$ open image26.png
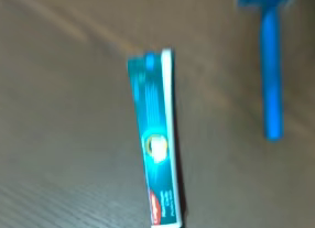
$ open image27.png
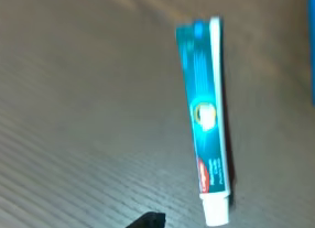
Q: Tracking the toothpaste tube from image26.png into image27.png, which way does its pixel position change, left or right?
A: right
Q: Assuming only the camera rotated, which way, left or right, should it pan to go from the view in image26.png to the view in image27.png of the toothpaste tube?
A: left
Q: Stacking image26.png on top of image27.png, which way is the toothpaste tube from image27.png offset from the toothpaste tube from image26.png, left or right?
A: right
